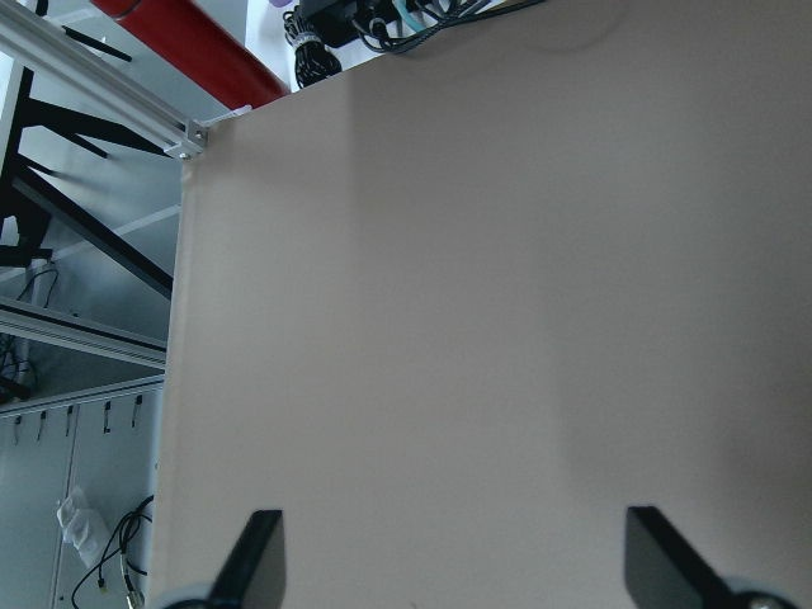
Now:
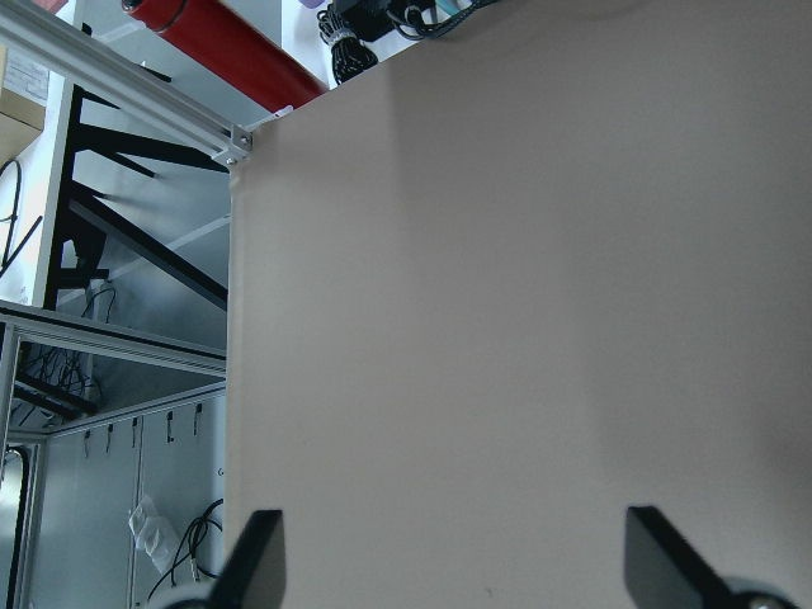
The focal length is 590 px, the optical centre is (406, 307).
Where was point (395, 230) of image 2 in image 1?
[345, 240]
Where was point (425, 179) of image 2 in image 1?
[378, 193]
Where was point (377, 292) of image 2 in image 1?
[323, 301]
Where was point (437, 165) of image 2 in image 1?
[391, 180]
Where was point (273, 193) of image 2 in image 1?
[226, 192]
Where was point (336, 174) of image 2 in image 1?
[291, 179]
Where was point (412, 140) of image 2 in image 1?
[369, 152]
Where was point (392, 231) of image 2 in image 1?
[343, 241]
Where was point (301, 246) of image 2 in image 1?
[250, 249]
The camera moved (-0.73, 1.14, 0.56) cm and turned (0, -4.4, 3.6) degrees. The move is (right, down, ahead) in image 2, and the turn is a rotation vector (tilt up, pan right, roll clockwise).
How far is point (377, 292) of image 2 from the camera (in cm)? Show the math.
Same point in image 1: (323, 301)
Lens distortion: small
Corrected for the turn = (323, 301) rotated by (0, 4.4, -3.6) degrees = (369, 305)
Shift in y = 305 − 292 = 13 px
Pixels from centre = 305 − 307 = -2 px
Depth = (focal length × move down − pixels from centre × move ahead) / shift = (590 × 1.14 − (-2) × 0.56) / 13 = (672.6 − (-1.12)) / 13 = 673.72 / 13 = 51.8 cm
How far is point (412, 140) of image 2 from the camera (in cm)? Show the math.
Same point in image 1: (369, 152)
Lens distortion: small
Corrected for the turn = (369, 152) rotated by (0, 4.4, -3.6) degrees = (405, 154)
Shift in y = 154 − 140 = 14 px
Pixels from centre = 154 − 307 = -153 px
Depth = (focal length × move down − pixels from centre × move ahead) / shift = (590 × 1.14 − (-153) × 0.56) / 14 = (672.6 − (-85.68)) / 14 = 758.28 / 14 = 54.2 cm
